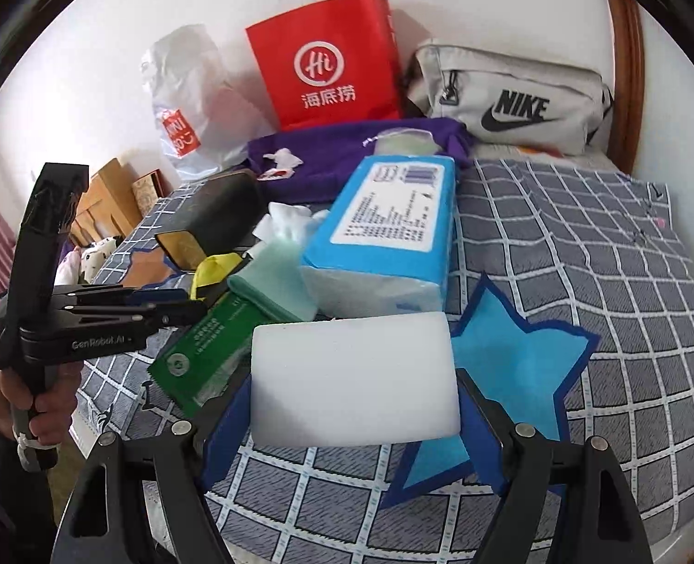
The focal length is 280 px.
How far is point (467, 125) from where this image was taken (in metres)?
0.371

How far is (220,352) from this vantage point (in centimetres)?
18.2

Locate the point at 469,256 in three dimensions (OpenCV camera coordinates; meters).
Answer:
(0.102, -0.022, 0.221)

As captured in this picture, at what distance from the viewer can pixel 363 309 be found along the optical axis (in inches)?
7.40

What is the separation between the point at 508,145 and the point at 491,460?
0.471 meters

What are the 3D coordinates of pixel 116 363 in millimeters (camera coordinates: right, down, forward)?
(-256, 85, 227)

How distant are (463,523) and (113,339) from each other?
20.7 cm

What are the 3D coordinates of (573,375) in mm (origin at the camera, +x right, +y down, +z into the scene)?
(142, 57, 128)

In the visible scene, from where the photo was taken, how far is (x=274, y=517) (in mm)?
117

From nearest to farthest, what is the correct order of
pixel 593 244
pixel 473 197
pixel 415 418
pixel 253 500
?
pixel 415 418
pixel 253 500
pixel 593 244
pixel 473 197

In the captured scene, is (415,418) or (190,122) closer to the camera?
(415,418)

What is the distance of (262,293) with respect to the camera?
0.201 meters

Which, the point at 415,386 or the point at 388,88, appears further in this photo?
the point at 388,88

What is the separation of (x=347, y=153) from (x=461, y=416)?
1.339ft

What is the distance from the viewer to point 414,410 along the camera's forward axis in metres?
0.086

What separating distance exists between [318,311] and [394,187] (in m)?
0.112

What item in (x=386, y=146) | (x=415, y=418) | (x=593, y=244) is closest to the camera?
(x=415, y=418)

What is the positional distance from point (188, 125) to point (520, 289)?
559 millimetres

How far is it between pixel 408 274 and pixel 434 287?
0.016 m

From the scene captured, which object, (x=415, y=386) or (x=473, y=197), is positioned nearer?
(x=415, y=386)

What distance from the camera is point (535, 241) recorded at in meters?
0.211

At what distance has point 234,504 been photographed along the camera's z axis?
12.5cm

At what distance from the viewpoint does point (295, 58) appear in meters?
0.367
